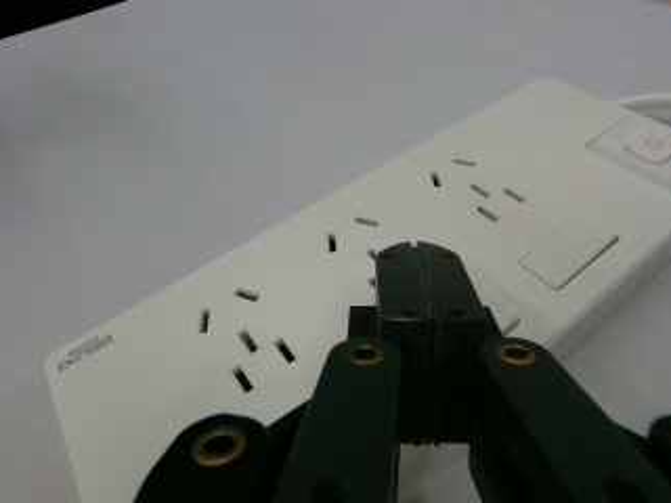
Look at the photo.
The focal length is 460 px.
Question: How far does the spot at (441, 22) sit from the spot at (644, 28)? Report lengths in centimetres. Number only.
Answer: 12.1

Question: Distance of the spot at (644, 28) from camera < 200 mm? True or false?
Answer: False

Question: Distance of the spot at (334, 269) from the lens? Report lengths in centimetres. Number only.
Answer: 13.5

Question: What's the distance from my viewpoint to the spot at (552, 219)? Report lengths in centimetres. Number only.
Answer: 13.5

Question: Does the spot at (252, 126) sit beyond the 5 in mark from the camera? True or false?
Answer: True

